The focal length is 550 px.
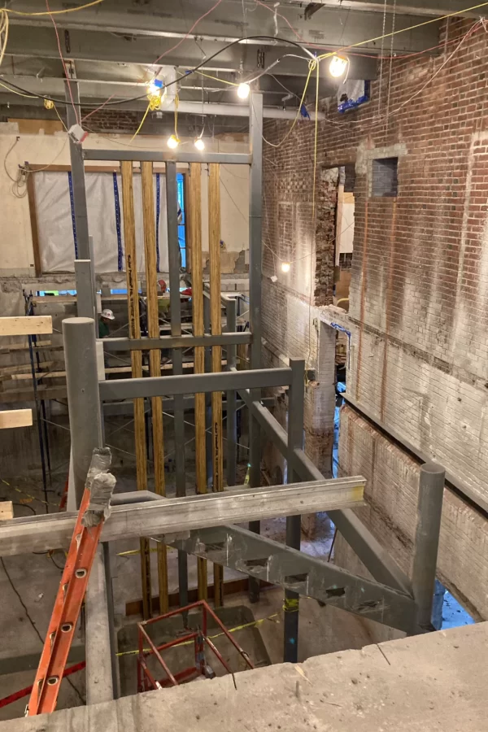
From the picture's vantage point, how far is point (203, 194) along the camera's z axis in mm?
11523

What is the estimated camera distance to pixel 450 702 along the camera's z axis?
1.61 m

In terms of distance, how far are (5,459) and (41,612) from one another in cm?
421

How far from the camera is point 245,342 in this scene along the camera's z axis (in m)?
5.70

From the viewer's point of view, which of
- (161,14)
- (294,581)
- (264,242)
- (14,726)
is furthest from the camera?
(264,242)

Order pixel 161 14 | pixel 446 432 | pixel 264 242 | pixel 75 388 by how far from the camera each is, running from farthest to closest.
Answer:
pixel 264 242 → pixel 446 432 → pixel 161 14 → pixel 75 388

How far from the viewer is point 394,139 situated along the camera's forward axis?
5.98 meters

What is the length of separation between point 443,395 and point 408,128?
281 cm

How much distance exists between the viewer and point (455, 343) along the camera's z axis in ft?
16.6

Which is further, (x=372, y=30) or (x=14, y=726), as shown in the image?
(x=372, y=30)

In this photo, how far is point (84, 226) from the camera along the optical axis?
514 cm

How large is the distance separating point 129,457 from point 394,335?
662 centimetres

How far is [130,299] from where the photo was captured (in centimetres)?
557

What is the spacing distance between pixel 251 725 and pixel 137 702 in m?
0.34

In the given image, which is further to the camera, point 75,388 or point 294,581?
point 294,581

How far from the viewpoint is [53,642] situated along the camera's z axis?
1893 mm

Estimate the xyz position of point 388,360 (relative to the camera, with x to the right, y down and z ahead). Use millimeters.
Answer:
(1662, -61, 6285)

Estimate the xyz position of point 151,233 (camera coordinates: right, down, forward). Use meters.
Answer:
(-0.90, -1.29, 5.34)

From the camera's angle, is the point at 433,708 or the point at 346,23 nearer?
the point at 433,708

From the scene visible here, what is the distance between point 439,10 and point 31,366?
7.41 metres

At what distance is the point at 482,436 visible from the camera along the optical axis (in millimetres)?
4754

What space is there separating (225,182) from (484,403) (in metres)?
8.20

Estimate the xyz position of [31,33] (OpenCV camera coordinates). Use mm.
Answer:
(-2066, -3228, 5305)
